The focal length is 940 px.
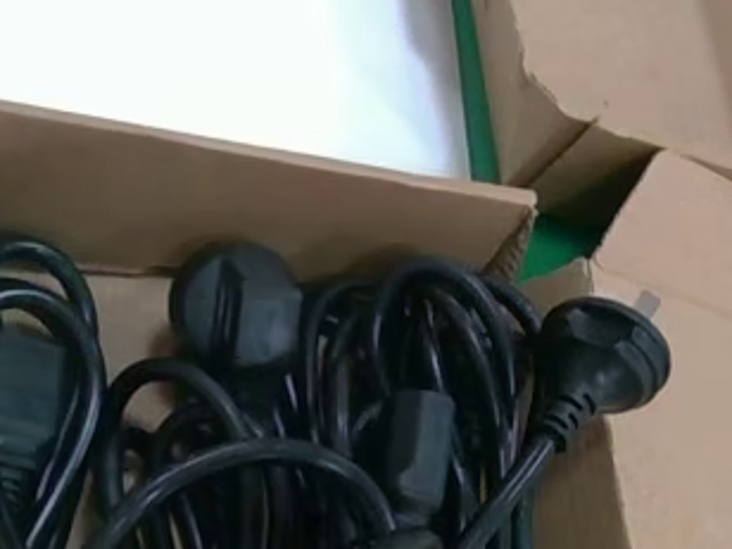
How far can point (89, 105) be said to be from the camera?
1.029 ft

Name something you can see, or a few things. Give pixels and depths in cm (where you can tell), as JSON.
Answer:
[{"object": "cords", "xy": [229, 535]}, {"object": "tray", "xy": [229, 158], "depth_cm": 25.3}]

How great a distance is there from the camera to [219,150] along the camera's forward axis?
25.0cm

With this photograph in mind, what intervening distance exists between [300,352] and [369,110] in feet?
0.46

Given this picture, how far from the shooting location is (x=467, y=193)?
29.1 centimetres

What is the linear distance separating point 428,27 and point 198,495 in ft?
0.78

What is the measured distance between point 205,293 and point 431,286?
6.6cm

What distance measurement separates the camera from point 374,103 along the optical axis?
371 millimetres

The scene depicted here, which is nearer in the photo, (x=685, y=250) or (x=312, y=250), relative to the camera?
(x=312, y=250)

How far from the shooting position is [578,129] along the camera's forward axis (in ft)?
1.09

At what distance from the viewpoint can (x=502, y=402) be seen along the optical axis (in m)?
0.25

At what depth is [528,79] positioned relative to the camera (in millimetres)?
337

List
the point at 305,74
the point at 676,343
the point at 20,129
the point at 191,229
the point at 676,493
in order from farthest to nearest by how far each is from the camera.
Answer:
1. the point at 305,74
2. the point at 676,343
3. the point at 676,493
4. the point at 191,229
5. the point at 20,129

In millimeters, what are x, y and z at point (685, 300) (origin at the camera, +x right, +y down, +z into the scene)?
(113, 10, 341)

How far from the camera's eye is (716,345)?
1.131 ft

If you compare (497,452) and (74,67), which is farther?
(74,67)

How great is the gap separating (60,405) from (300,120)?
157 millimetres

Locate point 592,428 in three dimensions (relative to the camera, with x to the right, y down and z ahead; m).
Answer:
(0.070, 0.048, 0.291)
